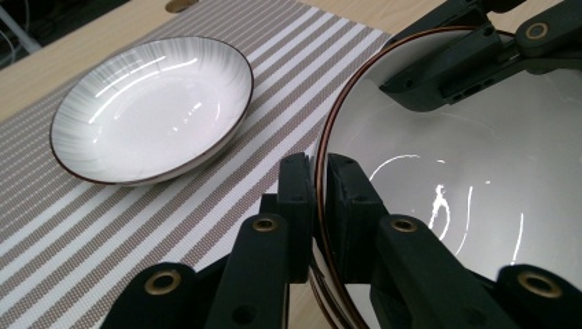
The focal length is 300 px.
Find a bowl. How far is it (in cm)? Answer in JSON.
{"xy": [150, 113], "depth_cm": 29.1}
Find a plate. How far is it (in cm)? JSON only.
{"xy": [471, 165], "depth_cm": 14.7}
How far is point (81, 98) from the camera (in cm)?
28.6
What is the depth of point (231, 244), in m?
0.213
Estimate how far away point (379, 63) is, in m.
0.096
